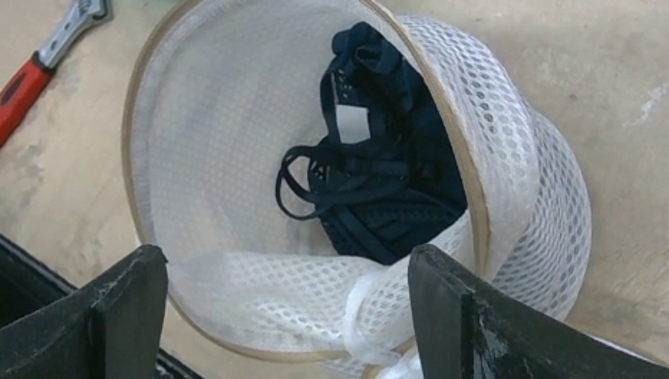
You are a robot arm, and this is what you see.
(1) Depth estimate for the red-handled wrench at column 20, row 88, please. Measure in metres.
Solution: approximately 0.534 metres
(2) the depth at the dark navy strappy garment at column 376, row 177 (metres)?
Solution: approximately 0.322 metres
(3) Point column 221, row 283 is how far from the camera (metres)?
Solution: approximately 0.285 metres
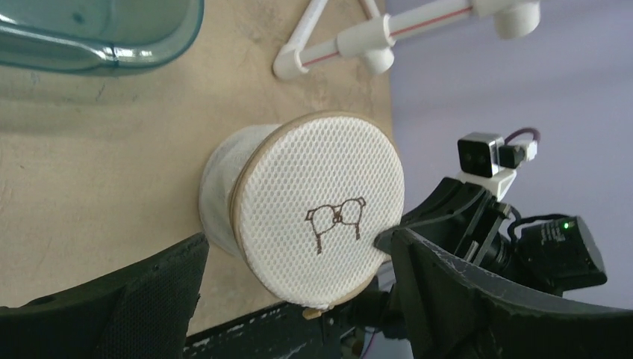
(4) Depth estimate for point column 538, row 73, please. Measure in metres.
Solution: approximately 0.666 metres
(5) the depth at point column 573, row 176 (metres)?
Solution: approximately 0.624 metres
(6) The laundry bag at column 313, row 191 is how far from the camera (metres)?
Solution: approximately 0.237 metres
